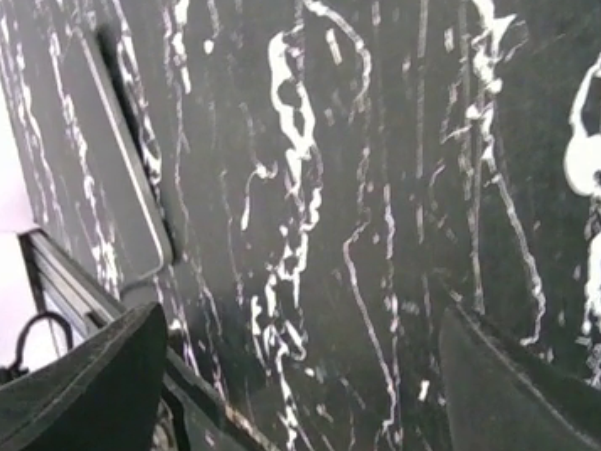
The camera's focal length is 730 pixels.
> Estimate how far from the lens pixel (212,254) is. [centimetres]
36.3
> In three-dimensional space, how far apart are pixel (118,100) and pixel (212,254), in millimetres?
122
